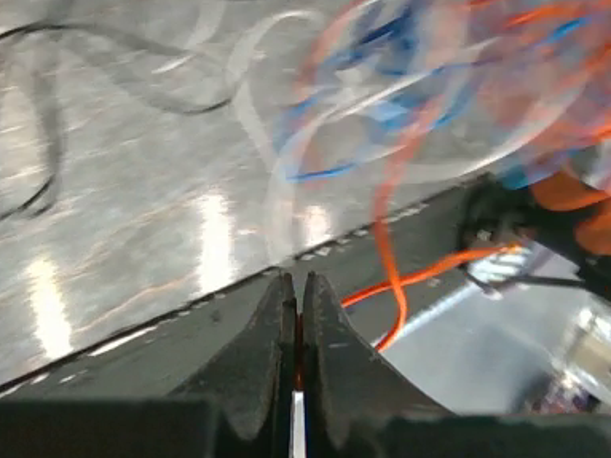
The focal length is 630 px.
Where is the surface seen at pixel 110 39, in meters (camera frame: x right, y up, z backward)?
(-0.070, 0.068, -0.222)

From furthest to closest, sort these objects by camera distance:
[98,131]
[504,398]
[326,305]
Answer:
[504,398] → [98,131] → [326,305]

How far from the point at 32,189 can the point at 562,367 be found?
32.71 inches

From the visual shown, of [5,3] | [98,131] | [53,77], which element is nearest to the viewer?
[5,3]

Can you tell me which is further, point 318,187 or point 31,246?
point 318,187

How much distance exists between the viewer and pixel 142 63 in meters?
0.23

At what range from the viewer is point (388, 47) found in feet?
1.06

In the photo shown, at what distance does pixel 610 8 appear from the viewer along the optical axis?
478mm

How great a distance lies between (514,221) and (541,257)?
0.10 meters

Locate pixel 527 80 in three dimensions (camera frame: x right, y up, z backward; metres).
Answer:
(0.159, 0.106, -0.443)

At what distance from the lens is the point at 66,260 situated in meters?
0.26

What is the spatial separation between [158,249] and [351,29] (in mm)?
140

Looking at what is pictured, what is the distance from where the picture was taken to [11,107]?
211mm

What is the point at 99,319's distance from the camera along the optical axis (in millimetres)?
284

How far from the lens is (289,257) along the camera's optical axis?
0.36m

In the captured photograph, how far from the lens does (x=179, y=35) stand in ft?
0.79

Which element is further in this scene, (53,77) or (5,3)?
(53,77)

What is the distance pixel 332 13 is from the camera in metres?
0.29

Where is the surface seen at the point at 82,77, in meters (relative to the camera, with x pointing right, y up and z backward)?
(-0.080, 0.054, -0.222)

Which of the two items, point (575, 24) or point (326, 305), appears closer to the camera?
point (326, 305)

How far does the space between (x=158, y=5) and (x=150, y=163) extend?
6.5 centimetres

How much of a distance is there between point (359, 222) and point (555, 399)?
28.38 inches

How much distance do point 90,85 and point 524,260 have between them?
444mm
